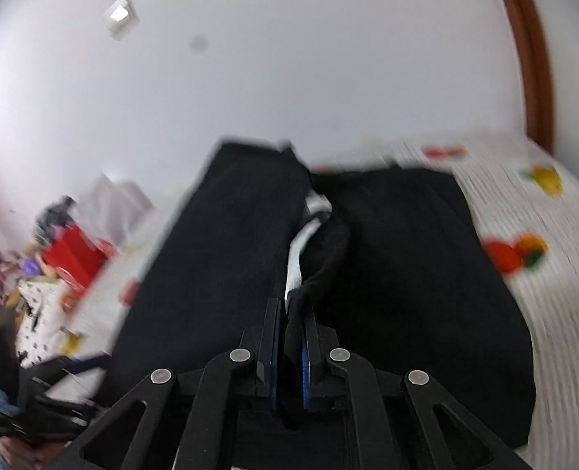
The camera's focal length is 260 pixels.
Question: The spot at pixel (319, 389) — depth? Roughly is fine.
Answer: 7 cm

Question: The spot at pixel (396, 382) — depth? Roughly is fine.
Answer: 7 cm

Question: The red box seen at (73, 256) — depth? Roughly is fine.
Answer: 61 cm

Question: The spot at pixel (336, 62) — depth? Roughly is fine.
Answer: 38 cm

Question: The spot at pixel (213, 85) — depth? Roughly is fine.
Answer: 44 cm

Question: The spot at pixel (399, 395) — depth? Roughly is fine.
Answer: 6 cm

